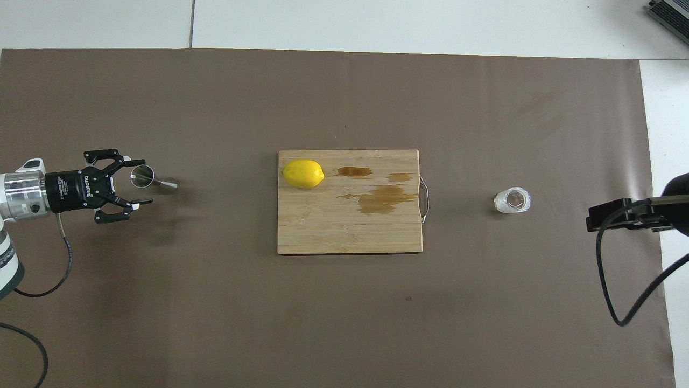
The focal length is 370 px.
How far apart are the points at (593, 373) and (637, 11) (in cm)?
91.6
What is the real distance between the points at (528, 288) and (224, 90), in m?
0.870
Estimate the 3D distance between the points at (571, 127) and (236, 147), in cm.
82.4
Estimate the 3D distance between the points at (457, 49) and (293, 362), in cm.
85.1
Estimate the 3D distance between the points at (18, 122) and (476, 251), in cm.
114.2
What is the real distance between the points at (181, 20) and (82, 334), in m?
0.782
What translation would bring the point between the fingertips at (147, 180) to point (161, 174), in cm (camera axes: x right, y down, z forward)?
-2.4, -1.8, 10.6
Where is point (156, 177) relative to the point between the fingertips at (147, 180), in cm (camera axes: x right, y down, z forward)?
-3.5, -1.3, 10.6
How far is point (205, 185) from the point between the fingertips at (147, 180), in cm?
13.4
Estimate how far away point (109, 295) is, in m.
0.832
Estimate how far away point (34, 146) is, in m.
0.892
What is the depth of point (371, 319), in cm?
84.1
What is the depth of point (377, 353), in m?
0.828
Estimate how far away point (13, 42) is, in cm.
93.4
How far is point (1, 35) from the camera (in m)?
0.937
